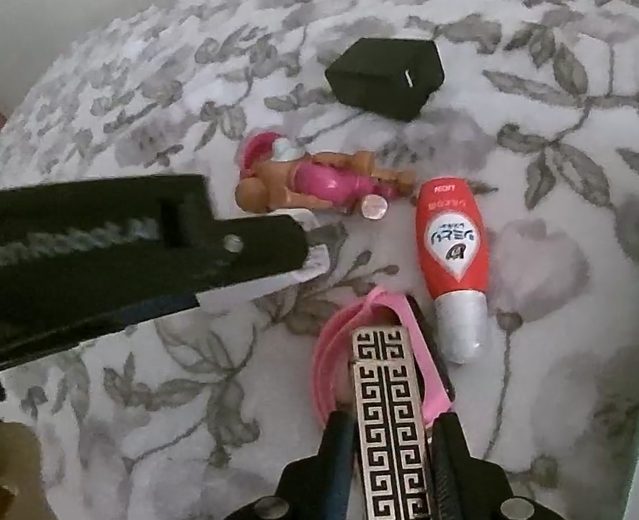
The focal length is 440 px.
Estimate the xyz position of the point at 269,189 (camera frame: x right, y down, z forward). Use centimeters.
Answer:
(-2.3, -3.2, 19.9)

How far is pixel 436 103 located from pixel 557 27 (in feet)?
0.34

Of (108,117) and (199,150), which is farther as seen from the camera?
(108,117)

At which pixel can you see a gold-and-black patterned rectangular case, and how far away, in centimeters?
(391, 449), 10.4 centimeters

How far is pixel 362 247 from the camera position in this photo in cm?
20.1

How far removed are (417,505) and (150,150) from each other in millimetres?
312

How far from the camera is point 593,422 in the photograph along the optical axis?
0.13m

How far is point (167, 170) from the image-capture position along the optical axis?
0.30 meters

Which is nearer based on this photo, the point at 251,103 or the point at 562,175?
the point at 562,175

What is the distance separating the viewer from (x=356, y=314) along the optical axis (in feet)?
0.56

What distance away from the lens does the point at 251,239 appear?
13.2 cm

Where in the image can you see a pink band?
[341, 348]

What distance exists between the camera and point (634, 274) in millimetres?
144

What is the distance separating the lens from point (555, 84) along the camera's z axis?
200 millimetres

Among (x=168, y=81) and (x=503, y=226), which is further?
(x=168, y=81)

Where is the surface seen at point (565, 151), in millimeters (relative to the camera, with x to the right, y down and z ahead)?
(113, -54, 182)

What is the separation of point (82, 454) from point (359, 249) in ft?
0.64

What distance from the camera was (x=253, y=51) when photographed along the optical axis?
1.090 ft

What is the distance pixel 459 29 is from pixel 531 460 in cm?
25.0
